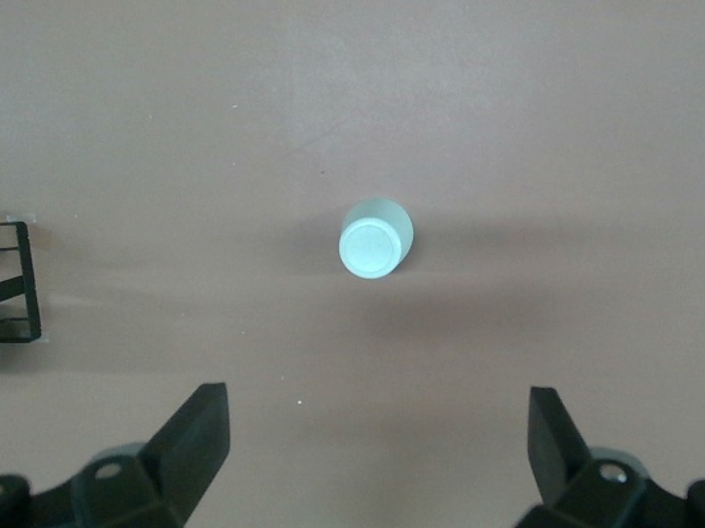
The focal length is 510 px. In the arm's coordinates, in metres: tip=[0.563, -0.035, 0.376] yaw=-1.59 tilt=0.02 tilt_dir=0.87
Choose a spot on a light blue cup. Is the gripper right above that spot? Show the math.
Light blue cup: pixel (378, 231)
Going straight down, the gripper lands at: (409, 238)
Gap right in the picture ≈ -0.026 m
Gap up in the picture ≈ 0.013 m
Picture right, in the arm's axes = (cos(yaw), sin(yaw)) = (cos(-1.59), sin(-1.59)) = (-0.019, -1.000)
Picture up, in the arm's axes = (-sin(yaw), cos(yaw)) = (1.000, -0.019)
Move = gap right × picture right + gap up × picture up = -0.026 × (-0.019, -1.000) + 0.013 × (1.000, -0.019) = (0.013, 0.026) m
Goal = tip + move = (0.563, -0.035) + (0.013, 0.026) = (0.576, -0.009) m
Distance to move = √(0.013² + 0.026²) = 0.029 m
Lined up (within 0.02 m)? 0.029 ≥ 0.02, so no
